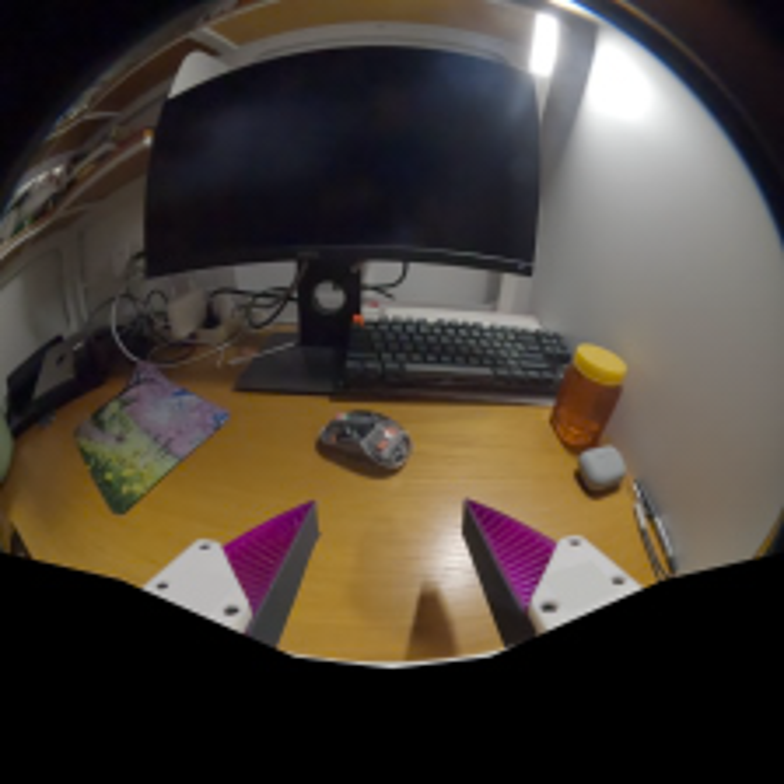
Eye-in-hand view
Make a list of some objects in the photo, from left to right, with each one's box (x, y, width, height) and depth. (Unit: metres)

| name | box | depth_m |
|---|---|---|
| computer mouse | [318, 410, 95, 62] | 0.308 |
| black keyboard | [343, 318, 227, 84] | 0.405 |
| orange bottle with yellow lid | [550, 343, 76, 109] | 0.301 |

